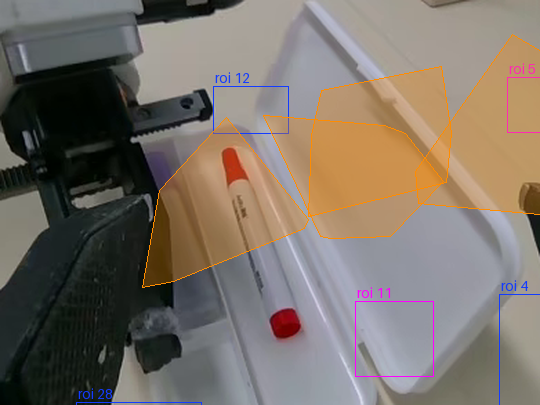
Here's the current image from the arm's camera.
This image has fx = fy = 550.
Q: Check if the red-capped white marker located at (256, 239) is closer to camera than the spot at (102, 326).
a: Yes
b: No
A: b
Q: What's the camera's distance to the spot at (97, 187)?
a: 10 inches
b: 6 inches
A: a
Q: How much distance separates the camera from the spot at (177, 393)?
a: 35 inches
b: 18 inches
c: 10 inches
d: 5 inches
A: c
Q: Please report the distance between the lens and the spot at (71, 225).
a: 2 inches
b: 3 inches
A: b
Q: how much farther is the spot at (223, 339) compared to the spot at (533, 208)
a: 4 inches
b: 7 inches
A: b
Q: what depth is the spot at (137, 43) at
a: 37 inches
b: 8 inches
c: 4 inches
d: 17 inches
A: b
